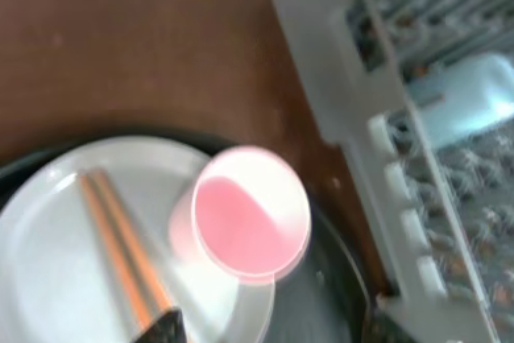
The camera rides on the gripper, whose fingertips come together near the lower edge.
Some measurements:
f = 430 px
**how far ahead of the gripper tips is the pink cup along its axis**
Something like 172 mm.

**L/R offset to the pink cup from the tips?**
Should be 24 mm left.

